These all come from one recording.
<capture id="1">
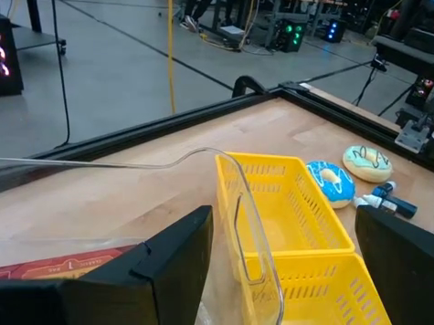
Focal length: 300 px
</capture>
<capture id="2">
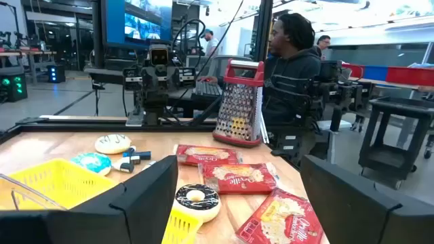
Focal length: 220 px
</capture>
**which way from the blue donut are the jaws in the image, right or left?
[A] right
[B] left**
A

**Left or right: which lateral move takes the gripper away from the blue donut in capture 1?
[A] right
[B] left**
B

